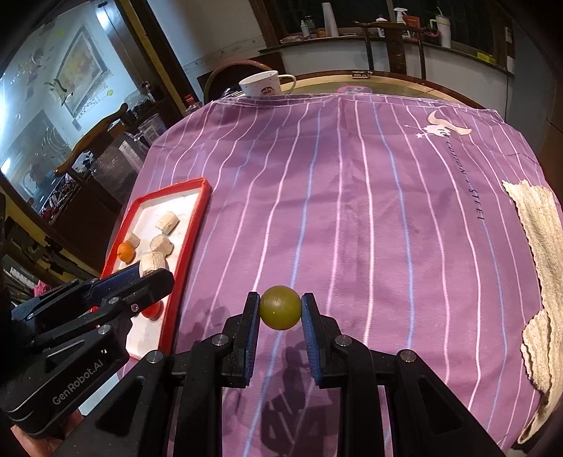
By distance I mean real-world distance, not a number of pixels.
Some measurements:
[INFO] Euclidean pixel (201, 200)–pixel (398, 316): 30.2 centimetres.
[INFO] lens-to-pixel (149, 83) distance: 105.3 centimetres.
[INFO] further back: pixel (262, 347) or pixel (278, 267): Pixel (278, 267).
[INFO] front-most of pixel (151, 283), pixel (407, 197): Pixel (151, 283).
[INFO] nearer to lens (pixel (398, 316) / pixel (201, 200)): Pixel (398, 316).
